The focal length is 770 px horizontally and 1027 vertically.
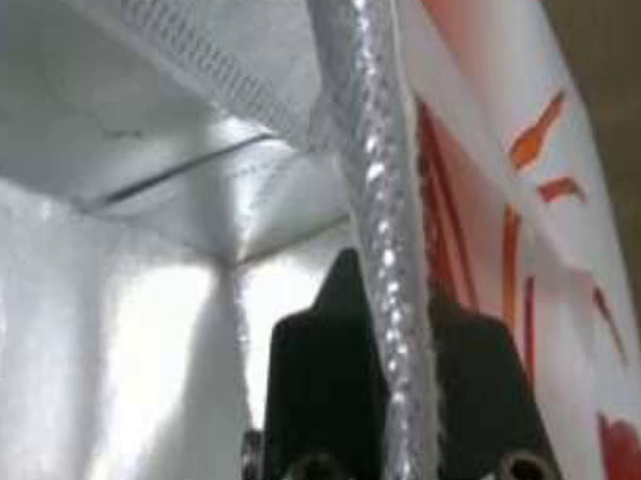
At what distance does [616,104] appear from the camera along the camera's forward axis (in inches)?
50.23

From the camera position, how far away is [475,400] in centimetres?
10.7

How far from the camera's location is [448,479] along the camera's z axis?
3.81 inches

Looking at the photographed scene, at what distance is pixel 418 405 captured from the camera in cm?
10.0

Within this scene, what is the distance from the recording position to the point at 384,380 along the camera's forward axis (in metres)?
0.105

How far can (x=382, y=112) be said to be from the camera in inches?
4.31

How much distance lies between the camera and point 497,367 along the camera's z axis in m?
0.112

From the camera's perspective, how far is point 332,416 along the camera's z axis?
0.108 metres

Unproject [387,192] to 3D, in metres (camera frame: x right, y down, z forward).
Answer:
(0.009, -0.005, 0.107)

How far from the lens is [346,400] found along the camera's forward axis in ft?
0.361

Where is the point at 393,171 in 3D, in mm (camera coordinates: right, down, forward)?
(10, -7, 108)
